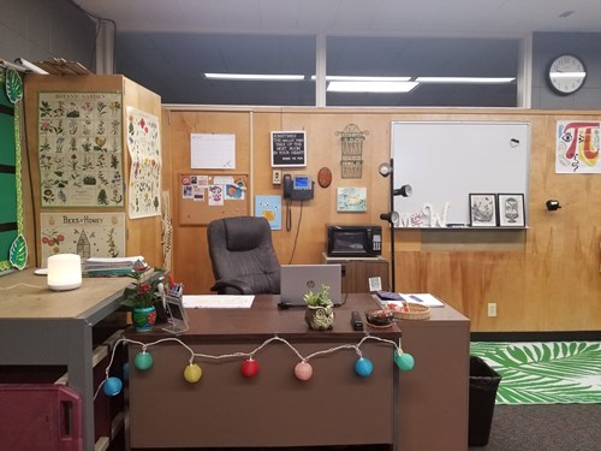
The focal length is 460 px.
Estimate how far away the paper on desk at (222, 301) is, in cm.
237.1
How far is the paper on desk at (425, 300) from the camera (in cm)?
244.3
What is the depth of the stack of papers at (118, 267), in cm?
234.8
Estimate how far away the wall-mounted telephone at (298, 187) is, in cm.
402.0
